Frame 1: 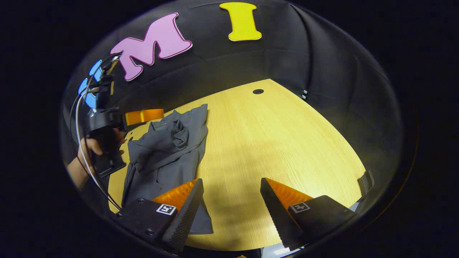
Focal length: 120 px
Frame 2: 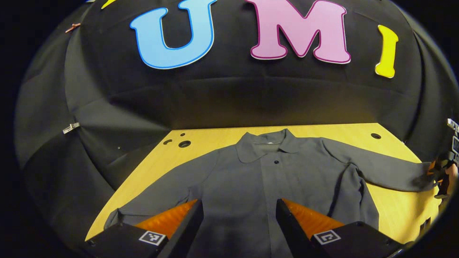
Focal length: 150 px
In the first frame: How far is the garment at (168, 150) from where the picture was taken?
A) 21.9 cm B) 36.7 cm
B

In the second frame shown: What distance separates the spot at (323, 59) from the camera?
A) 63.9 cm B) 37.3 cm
B

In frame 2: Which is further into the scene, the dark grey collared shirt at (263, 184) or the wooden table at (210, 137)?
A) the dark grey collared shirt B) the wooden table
B

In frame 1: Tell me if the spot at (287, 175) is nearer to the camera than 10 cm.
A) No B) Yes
A

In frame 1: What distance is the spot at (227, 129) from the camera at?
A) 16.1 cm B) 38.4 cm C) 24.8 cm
B

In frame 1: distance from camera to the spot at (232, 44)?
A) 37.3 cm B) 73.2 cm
A

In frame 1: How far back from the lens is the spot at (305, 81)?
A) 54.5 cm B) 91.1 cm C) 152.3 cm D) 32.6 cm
A

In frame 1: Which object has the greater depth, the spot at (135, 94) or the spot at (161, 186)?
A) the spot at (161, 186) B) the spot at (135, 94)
B

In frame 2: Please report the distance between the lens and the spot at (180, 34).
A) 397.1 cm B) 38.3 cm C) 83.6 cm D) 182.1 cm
B

